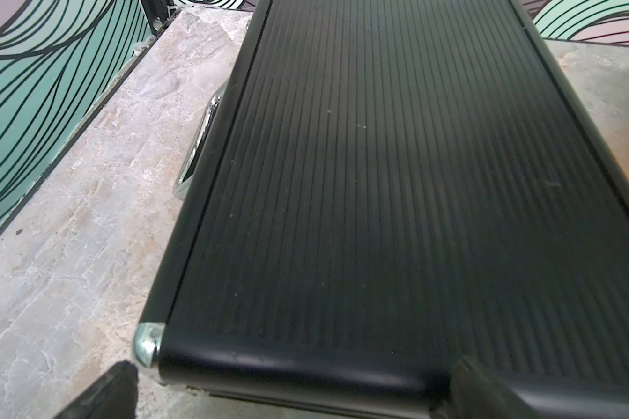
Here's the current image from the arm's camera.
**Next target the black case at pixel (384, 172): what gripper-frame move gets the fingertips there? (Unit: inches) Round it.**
Go 2 in to the right, 1 in up and 3 in forward.

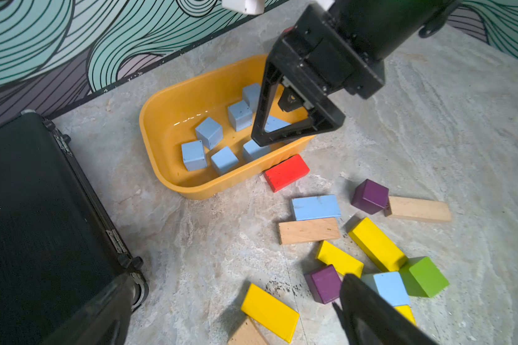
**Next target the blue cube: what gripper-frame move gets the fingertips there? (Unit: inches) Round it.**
Go 7 in to the right, 5 in down and 3 in forward.

